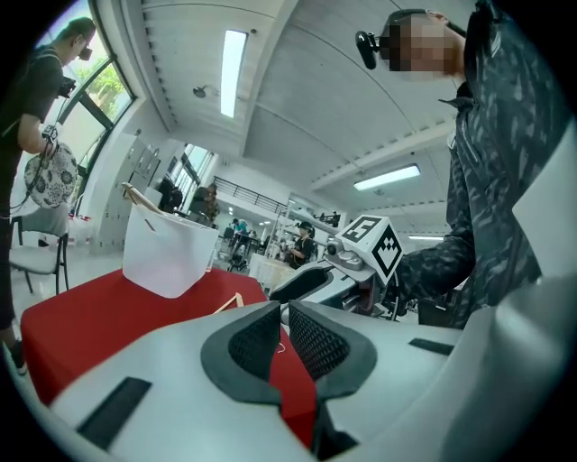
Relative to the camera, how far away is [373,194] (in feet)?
10.115

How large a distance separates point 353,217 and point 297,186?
2.055 metres

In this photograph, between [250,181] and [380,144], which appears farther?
[250,181]

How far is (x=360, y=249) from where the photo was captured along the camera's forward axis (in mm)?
161

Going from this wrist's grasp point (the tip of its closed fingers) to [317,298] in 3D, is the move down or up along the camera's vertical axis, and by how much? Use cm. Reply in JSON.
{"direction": "down", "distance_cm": 2.7}

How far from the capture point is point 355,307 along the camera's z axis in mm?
173

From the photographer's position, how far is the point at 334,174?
275.0 centimetres

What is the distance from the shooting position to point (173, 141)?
256.5 centimetres

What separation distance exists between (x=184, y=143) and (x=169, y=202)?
1980mm

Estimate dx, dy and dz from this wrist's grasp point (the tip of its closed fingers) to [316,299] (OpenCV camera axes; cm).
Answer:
(2.6, 2.7, 4.3)

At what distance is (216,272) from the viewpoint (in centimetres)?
74.0

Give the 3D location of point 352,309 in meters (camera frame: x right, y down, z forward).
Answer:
(0.095, 0.114, 0.174)

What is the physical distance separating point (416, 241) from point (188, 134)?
7.363 metres

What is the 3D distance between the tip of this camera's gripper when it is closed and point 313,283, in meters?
0.123

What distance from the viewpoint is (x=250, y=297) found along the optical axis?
23.10 inches

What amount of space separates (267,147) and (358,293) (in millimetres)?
3154

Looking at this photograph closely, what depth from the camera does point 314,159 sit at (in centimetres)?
262.9

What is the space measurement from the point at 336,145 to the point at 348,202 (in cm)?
223.7

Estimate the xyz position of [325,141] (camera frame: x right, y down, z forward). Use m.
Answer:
(0.643, -1.573, 2.057)

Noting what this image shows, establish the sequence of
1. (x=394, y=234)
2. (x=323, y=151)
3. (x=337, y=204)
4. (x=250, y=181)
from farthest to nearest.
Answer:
(x=250, y=181), (x=337, y=204), (x=323, y=151), (x=394, y=234)

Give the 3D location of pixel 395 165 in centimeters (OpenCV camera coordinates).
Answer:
(190.2, -119.2, 192.5)

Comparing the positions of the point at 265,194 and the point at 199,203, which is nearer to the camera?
the point at 199,203

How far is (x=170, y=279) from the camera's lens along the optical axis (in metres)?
0.330

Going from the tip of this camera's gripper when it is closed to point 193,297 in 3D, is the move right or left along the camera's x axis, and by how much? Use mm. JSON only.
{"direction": "left", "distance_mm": 338}

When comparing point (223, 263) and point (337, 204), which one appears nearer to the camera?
point (223, 263)

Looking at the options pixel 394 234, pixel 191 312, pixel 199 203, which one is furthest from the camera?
pixel 199 203

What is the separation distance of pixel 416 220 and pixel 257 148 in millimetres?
4779
